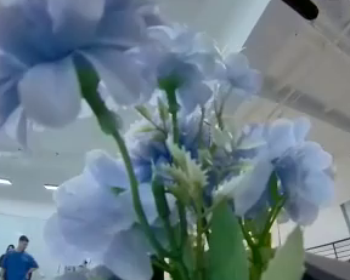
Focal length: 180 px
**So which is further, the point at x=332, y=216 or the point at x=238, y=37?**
point at x=332, y=216

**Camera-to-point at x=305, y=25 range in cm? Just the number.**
177

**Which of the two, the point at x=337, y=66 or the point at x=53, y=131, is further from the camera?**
point at x=53, y=131

